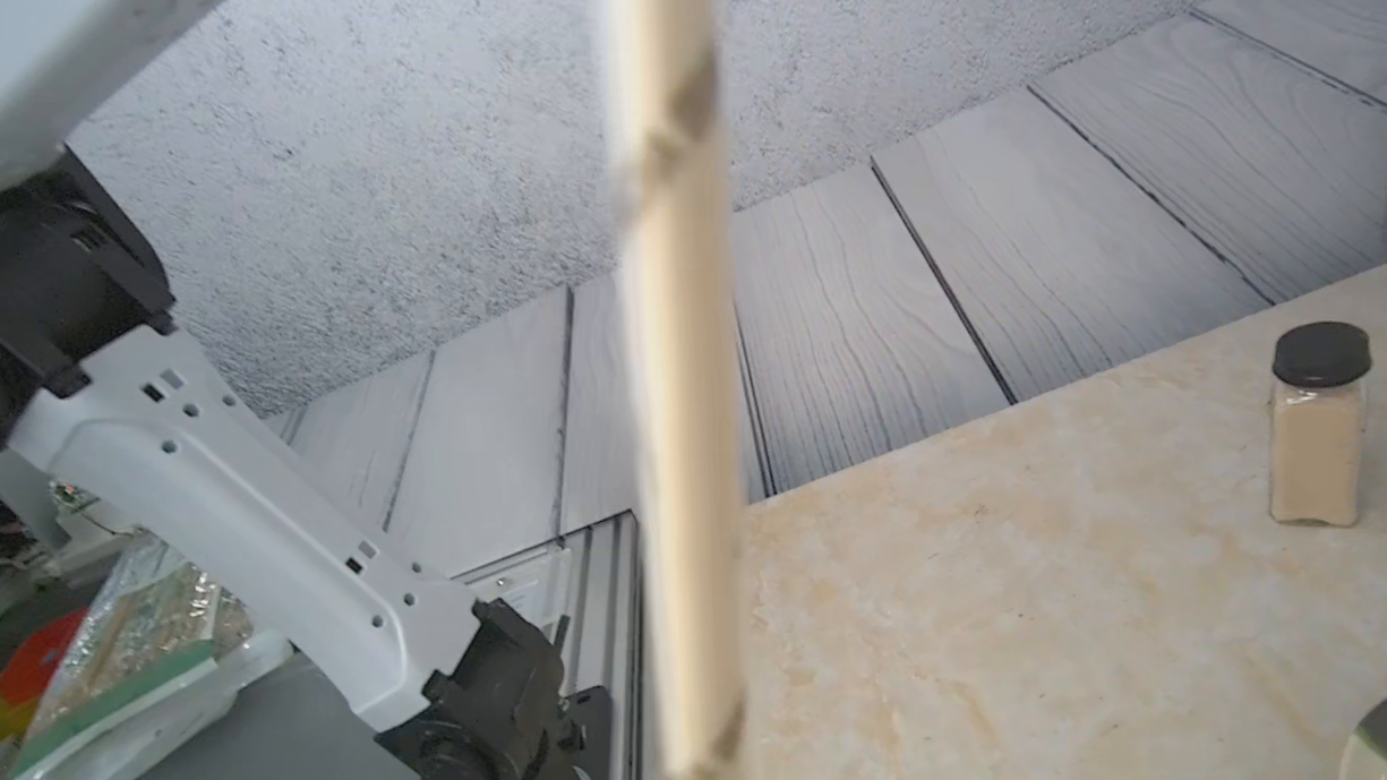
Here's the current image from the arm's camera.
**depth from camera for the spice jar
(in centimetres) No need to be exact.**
About 40 cm from the camera.

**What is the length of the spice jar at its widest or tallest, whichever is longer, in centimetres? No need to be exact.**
I make the spice jar about 11 cm.

